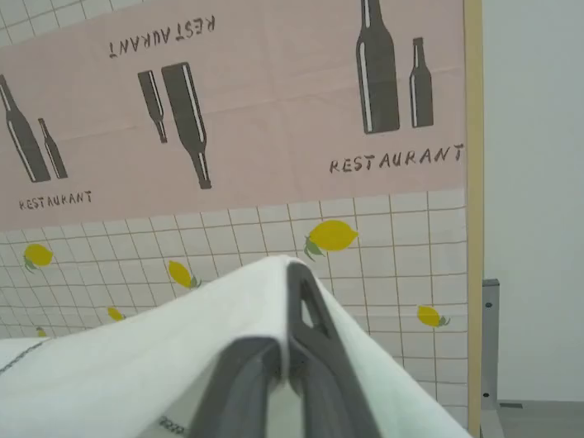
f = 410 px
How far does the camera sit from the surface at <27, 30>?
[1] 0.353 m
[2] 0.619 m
2
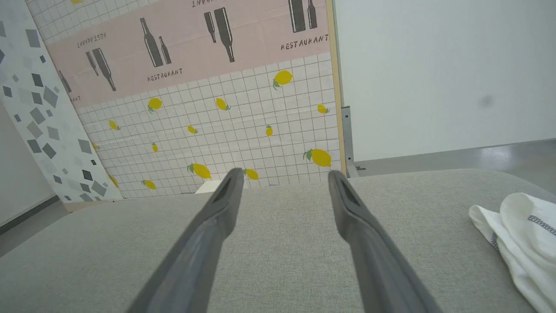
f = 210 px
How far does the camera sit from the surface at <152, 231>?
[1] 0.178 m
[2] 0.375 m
2
